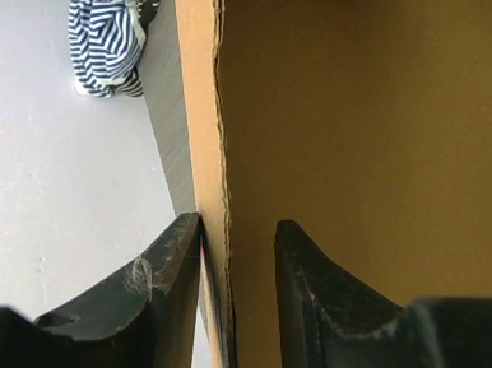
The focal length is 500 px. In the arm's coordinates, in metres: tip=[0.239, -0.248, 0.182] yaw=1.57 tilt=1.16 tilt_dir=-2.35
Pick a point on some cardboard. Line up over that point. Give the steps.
Cardboard: pixel (419, 93)
Going straight down, the gripper lands at: (239, 220)
Gap right in the image ≈ 0.007 m
Gap up in the image ≈ 0.037 m
Image right, in the arm's axes = (cos(yaw), sin(yaw)) = (cos(1.57), sin(1.57)) = (0.001, 1.000)
Image up, in the arm's axes = (-sin(yaw), cos(yaw)) = (-1.000, 0.001)
Move = gap right * image right + gap up * image up = 0.007 * (0.001, 1.000) + 0.037 * (-1.000, 0.001) = (-0.037, 0.007) m
Target = tip + move = (0.239, -0.248) + (-0.037, 0.007) = (0.202, -0.241) m
Length of the move = sqrt((-0.037)^2 + 0.007^2) = 0.038 m
Lined up already (within 0.02 m)? 0.038 >= 0.02, so no
